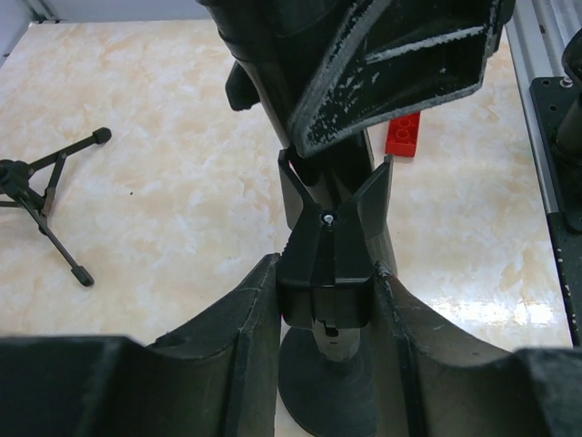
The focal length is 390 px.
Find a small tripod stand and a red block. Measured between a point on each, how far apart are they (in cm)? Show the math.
Small tripod stand: pixel (8, 173), depth ~ 36.6 cm
Red block: pixel (402, 136), depth ~ 41.6 cm
Gap in the image plane ~ 38.3 cm
Depth gap = 41.6 - 36.6 = 5.0 cm
Total distance = sqrt(gap in the image plane**2 + depth gap**2) = sqrt(38.3**2 + 5.0**2) = 38.6 cm
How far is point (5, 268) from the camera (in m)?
0.40
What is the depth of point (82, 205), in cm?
42.9
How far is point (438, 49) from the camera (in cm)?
14.8
